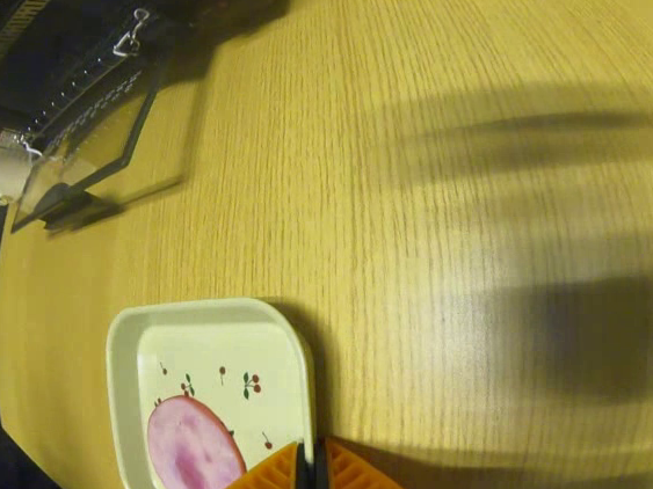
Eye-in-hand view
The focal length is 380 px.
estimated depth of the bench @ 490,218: 5.2 inches
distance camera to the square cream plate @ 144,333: 7.5 inches
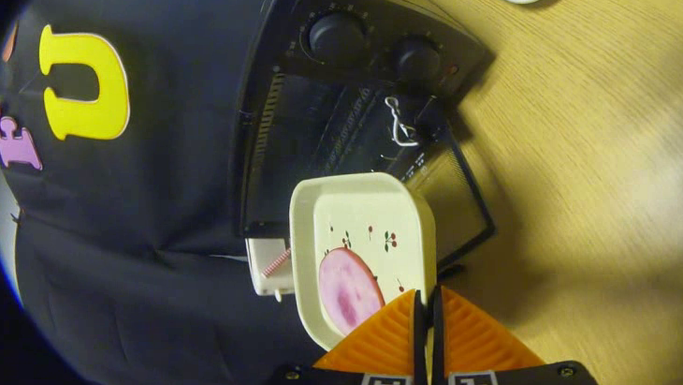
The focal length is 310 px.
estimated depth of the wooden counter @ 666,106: 3.5 inches
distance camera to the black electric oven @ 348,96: 15.4 inches
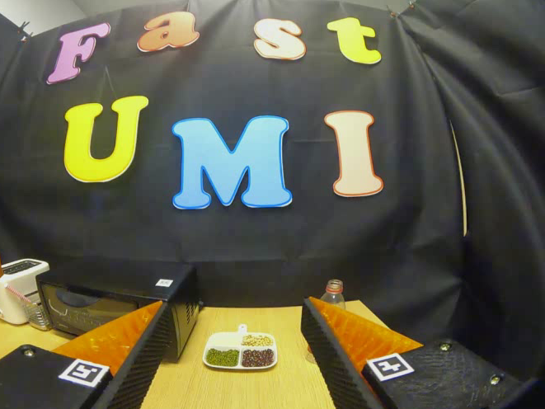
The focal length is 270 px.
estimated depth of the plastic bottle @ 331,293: 16.3 inches
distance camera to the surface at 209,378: 15.4 inches
